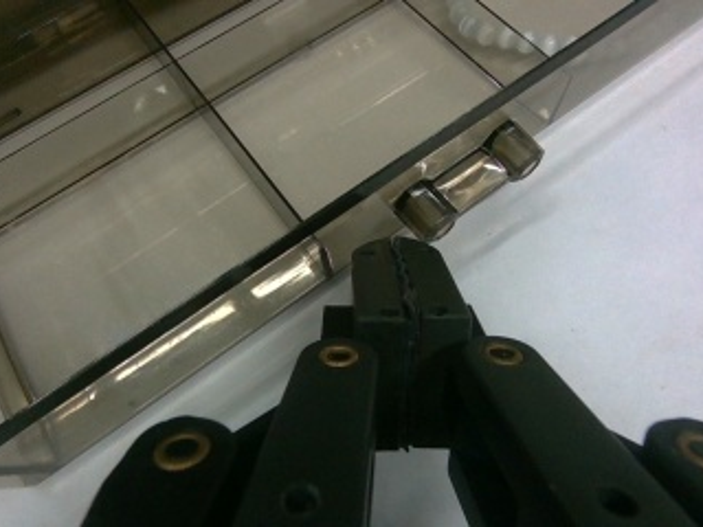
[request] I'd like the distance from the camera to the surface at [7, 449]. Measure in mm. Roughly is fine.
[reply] about 81 mm
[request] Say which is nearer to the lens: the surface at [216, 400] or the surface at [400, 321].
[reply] the surface at [400, 321]
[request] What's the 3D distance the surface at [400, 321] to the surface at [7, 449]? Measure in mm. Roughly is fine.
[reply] about 71 mm
